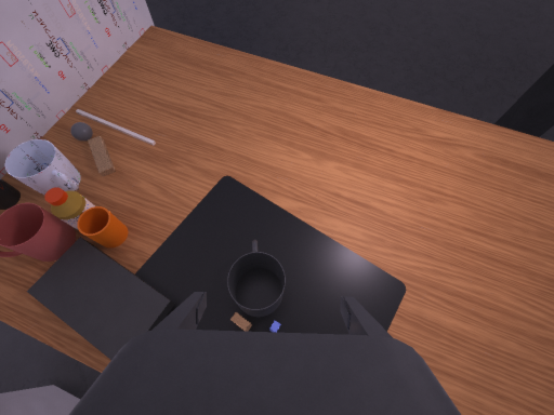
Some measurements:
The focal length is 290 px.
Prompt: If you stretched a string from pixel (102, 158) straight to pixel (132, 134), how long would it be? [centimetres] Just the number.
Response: 9

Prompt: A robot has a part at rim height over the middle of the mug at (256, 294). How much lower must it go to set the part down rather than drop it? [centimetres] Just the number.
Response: 10

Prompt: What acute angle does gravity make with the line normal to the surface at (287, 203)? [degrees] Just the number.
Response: 0

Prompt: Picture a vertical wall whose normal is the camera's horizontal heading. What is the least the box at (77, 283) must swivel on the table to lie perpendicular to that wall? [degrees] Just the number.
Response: 60

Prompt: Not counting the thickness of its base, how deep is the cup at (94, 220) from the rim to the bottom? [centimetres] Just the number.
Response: 7

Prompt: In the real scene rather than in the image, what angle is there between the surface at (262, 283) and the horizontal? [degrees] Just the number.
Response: 0

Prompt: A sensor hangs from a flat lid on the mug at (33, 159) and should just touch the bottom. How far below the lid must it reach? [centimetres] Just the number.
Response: 9

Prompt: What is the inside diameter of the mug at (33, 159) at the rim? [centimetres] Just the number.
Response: 9

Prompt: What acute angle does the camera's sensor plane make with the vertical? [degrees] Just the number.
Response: 64

